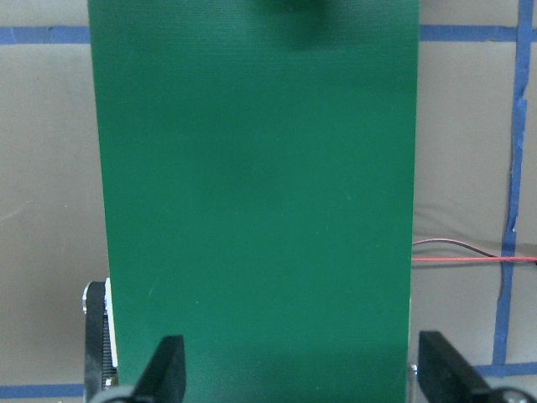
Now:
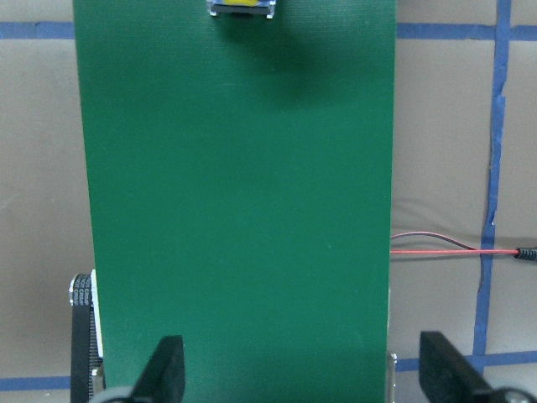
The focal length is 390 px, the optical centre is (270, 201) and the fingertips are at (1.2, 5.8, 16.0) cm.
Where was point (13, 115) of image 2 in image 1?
[27, 120]
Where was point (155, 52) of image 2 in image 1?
[169, 59]
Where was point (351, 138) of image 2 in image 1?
[372, 144]
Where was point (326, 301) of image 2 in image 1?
[345, 307]
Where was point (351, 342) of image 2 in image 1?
[369, 346]
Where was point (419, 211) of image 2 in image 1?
[437, 218]
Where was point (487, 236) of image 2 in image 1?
[508, 243]
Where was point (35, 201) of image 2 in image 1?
[48, 207]
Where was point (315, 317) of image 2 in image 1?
[333, 322]
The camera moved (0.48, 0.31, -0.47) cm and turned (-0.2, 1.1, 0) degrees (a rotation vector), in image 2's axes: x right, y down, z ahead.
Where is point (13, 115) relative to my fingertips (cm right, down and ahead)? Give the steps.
Same point in image 1: (27, 120)
Lens distortion: small
With the camera's turn undone = (27, 120) rotated by (0.2, -1.1, 0) degrees = (16, 118)
Disparity in x = 16 - 13 = 3 px, too small to triangulate
Depth by eye ≈ 24.8 cm
Right of the camera = (x - centre x) * depth / focal length = (13 - 270) * 24.8 / 390 = -16.3 cm
Down from the camera = (y - centre y) * depth / focal length = (115 - 201) * 24.8 / 390 = -5.5 cm
Offset = (right, down, depth) - fingertips = (-16.3, -5.5, 24.8) - (1.2, 5.8, 16.0) = (-17.5, -11.3, 8.8) cm
Between the fingers? no
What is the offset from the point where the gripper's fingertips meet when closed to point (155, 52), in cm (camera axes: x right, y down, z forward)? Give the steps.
Same point in image 1: (169, 59)
Lens distortion: small
With the camera's turn undone = (169, 59) rotated by (0.2, -1.1, 0) degrees = (161, 57)
Disparity in x = 161 - 155 = 6 px, too small to triangulate
Depth by eye ≈ 17.9 cm
Right of the camera = (x - centre x) * depth / focal length = (155 - 270) * 17.9 / 390 = -5.3 cm
Down from the camera = (y - centre y) * depth / focal length = (52 - 201) * 17.9 / 390 = -6.8 cm
Offset = (right, down, depth) - fingertips = (-5.3, -6.8, 17.9) - (1.2, 5.8, 16.0) = (-6.5, -12.6, 1.9) cm
Between the fingers? no
